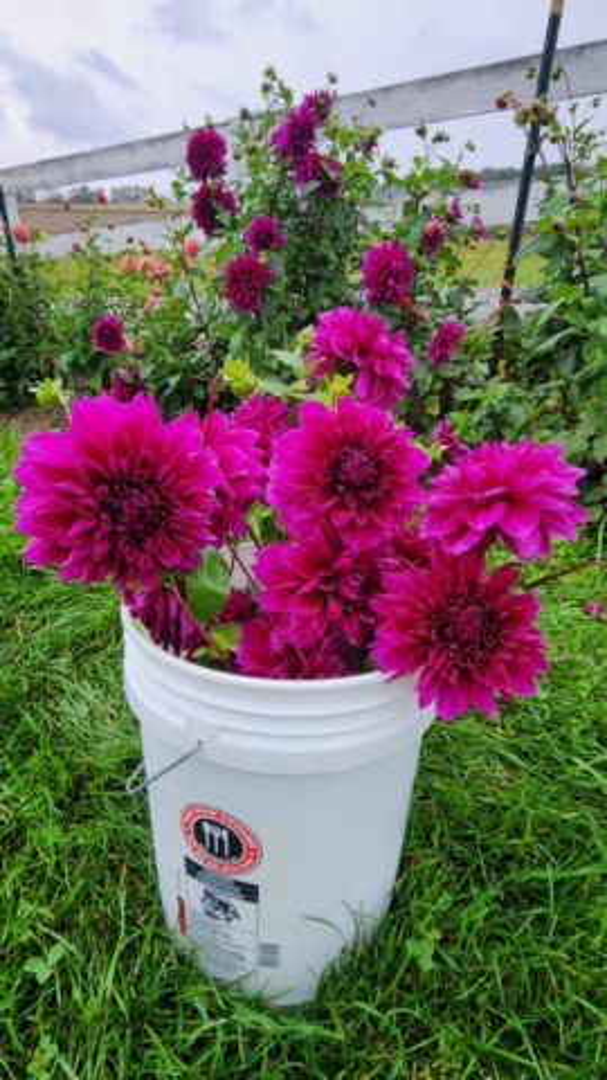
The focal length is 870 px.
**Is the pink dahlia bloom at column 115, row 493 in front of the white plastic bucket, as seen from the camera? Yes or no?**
Yes

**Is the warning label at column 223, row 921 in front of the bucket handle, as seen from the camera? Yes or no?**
No

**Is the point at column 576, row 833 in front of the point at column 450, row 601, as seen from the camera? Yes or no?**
No

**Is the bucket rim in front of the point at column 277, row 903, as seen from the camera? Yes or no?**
Yes

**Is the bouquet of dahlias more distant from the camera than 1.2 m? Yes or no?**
No

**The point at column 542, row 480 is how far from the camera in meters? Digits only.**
0.756

